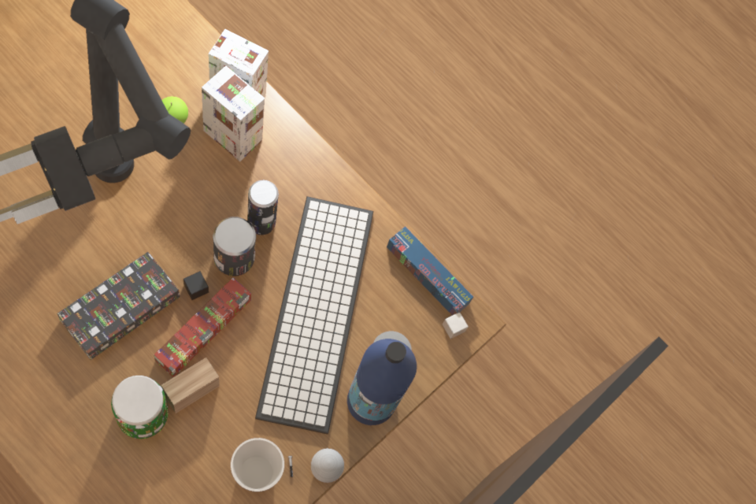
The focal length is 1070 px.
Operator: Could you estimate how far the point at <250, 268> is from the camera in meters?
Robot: 1.96
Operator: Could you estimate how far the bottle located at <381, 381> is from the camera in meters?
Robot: 1.66
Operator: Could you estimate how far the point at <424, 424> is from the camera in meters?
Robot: 2.68
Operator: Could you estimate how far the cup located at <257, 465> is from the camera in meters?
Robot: 1.83
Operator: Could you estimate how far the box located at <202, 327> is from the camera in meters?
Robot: 1.87
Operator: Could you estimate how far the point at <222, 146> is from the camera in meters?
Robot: 2.05
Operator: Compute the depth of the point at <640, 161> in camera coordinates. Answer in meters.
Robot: 3.04
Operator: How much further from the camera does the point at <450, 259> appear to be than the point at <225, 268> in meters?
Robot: 0.93
